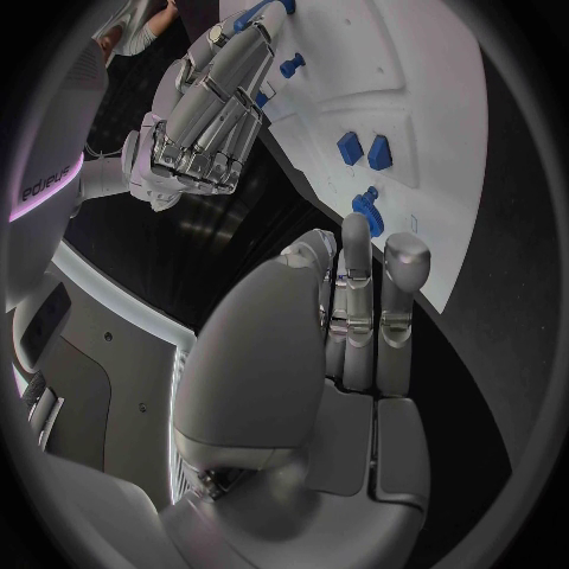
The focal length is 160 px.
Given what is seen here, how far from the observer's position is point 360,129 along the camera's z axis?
0.105 metres

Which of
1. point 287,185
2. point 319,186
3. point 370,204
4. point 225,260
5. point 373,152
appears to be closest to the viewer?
point 373,152

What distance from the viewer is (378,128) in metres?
0.088

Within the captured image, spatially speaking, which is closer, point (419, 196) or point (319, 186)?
point (419, 196)

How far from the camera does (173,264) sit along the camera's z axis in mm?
835

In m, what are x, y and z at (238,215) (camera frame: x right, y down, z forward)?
(-0.233, -0.281, 0.742)

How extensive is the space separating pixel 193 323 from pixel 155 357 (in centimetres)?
38.5

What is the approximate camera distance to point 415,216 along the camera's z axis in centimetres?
12.3

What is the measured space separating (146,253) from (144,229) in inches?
5.25

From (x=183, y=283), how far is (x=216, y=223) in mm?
450

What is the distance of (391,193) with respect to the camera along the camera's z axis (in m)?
0.137

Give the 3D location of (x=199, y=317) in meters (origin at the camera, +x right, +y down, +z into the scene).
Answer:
(-0.682, 0.191, 1.155)

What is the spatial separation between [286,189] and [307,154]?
48.0cm

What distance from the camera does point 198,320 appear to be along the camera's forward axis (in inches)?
46.51

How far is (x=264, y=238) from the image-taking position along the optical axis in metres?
0.836

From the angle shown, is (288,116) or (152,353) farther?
(152,353)

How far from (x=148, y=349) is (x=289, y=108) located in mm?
1364

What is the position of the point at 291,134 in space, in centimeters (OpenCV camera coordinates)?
(0.8, -21.6, 23.7)

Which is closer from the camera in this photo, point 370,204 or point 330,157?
point 370,204

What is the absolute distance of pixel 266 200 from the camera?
718 millimetres

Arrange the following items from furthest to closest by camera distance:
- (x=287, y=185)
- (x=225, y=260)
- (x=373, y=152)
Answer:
(x=225, y=260), (x=287, y=185), (x=373, y=152)

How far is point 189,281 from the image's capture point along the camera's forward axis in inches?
36.75

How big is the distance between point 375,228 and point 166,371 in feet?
4.464
